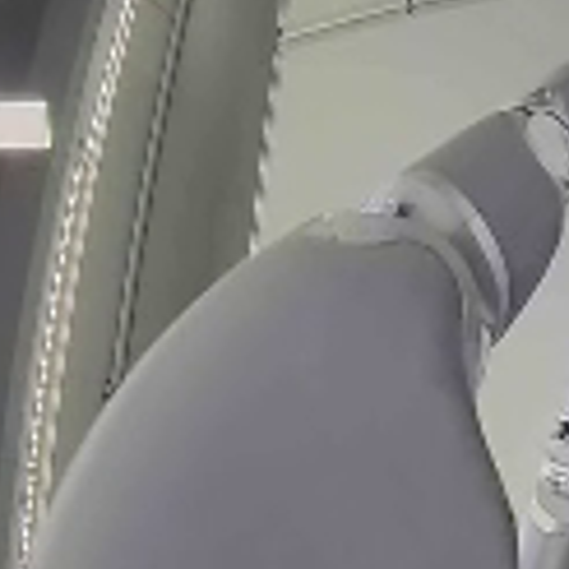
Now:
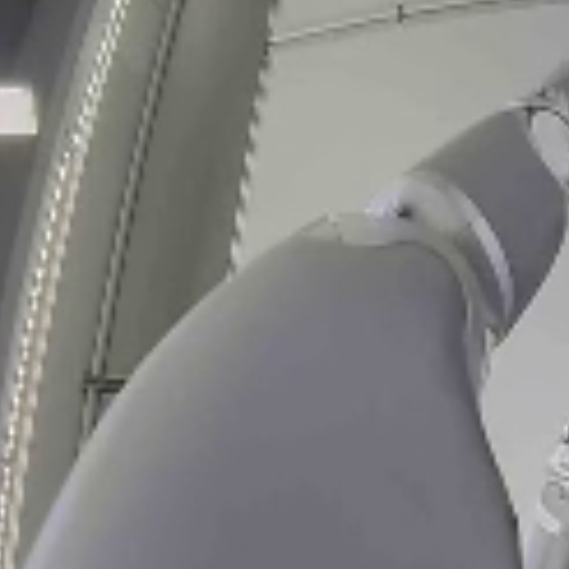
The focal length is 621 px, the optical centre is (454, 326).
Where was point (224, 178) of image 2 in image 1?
[237, 180]
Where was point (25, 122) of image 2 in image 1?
[37, 135]
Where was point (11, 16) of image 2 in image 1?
[19, 30]
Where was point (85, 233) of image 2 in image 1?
[101, 242]
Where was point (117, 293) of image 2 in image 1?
[136, 300]
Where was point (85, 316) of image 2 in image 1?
[104, 325]
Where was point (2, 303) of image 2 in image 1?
[22, 315]
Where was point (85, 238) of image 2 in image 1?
[102, 247]
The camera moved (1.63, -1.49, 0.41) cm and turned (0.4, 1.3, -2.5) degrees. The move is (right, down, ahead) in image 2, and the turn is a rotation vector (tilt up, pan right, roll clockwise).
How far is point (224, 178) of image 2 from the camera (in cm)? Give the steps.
Same point in image 1: (237, 180)
Lens distortion: too large to triangulate
Estimated depth ≈ 158.6 cm
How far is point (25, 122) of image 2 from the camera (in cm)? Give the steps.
Same point in image 1: (37, 135)
Lens distortion: too large to triangulate
Estimated depth ≈ 118.4 cm
